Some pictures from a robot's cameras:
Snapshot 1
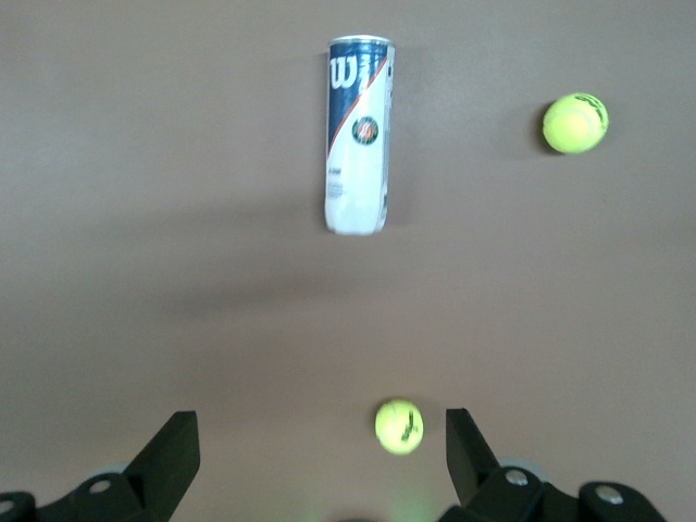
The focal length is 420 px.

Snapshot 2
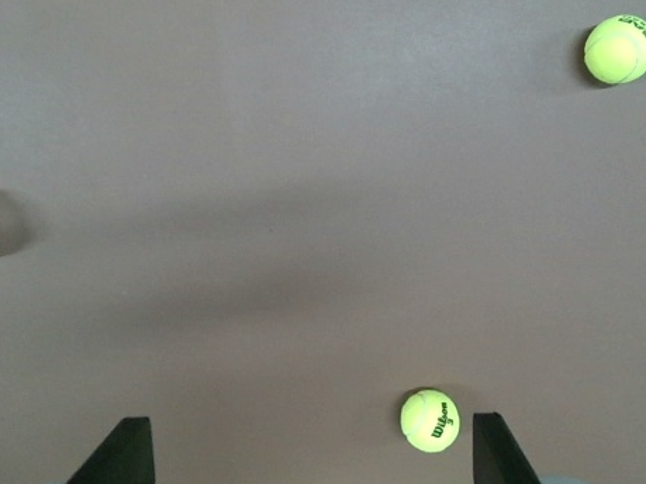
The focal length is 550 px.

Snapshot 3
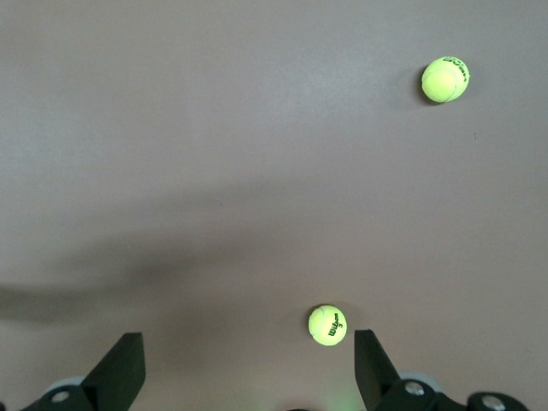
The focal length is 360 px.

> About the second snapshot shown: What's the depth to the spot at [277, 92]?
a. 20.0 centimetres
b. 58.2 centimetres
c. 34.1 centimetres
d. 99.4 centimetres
b.
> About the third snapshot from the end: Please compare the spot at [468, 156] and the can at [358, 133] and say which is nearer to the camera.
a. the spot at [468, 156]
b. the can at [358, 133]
b.
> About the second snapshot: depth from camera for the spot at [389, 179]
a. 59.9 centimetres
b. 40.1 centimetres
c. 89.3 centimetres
a.
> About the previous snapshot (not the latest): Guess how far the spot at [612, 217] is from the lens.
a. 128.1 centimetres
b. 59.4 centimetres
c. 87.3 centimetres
b.
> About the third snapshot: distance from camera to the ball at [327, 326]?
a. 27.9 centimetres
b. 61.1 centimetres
b.
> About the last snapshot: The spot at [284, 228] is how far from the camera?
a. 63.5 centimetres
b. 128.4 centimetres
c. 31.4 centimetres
a.
